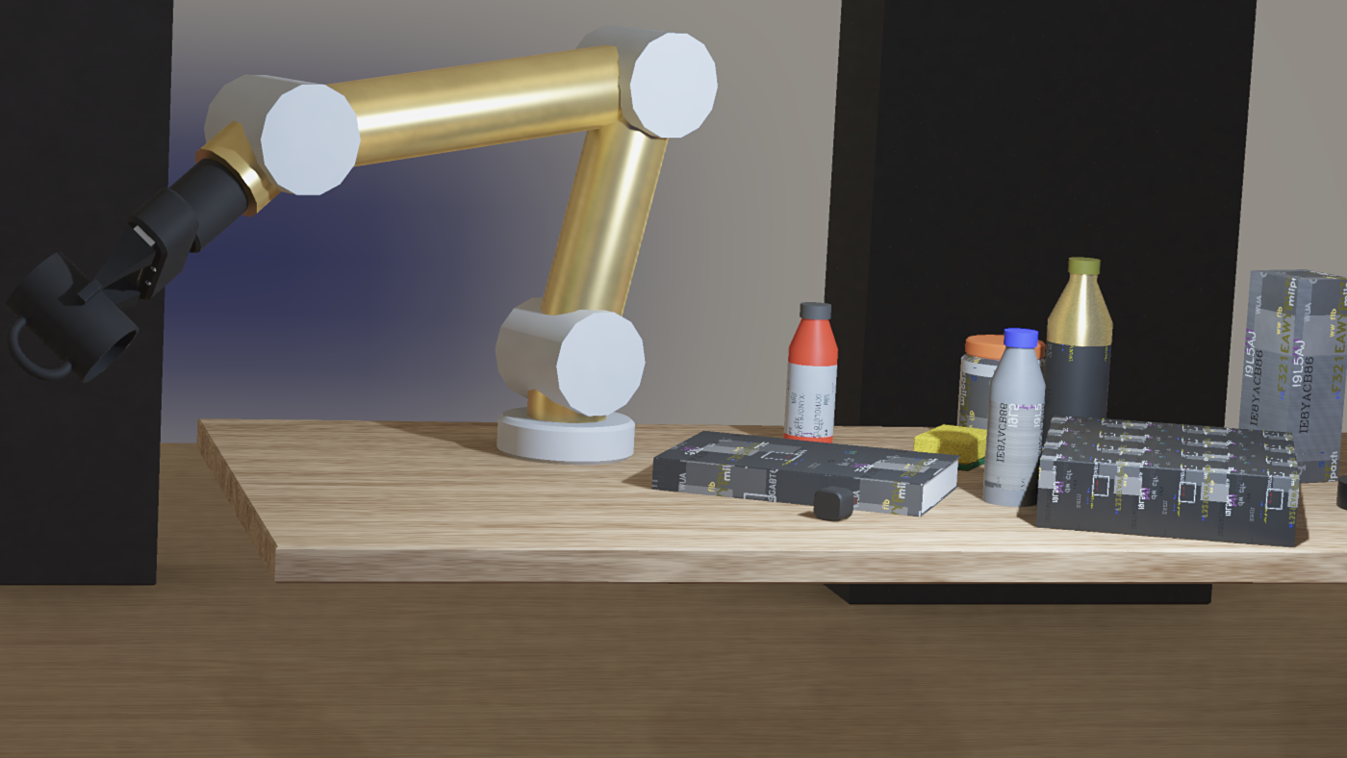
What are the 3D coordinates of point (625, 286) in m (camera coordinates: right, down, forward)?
(-0.044, -0.086, 3.202)

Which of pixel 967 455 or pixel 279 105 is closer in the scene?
pixel 279 105

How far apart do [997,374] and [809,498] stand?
0.21m

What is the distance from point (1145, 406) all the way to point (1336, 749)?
1079 millimetres

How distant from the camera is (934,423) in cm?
612.2

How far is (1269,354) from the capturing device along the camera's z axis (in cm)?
327.4

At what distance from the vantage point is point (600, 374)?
317.7 cm

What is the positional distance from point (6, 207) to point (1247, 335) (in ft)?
10.01

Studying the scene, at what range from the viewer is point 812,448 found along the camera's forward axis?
3154 millimetres

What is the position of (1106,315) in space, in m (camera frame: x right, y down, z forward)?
(0.414, -0.060, 3.291)

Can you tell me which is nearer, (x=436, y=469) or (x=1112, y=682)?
(x=436, y=469)

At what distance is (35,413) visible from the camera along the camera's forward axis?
590.4 cm

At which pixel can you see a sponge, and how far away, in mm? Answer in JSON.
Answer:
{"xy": [954, 444], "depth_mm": 3248}

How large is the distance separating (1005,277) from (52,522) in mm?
1722

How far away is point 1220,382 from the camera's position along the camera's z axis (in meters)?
6.24

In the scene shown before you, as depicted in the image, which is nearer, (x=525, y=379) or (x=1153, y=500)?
(x=1153, y=500)

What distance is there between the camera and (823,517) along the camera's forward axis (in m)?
2.96

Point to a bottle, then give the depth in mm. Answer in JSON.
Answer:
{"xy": [811, 376], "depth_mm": 3295}

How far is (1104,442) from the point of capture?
307.5cm
